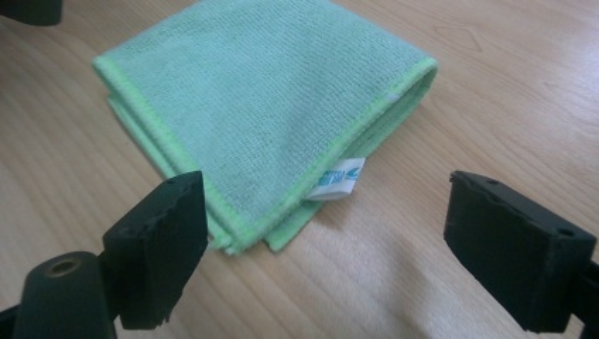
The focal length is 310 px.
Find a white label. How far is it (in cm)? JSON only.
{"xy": [341, 177], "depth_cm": 12.4}
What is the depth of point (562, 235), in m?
0.062
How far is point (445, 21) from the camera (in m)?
0.193
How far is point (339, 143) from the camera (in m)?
0.124
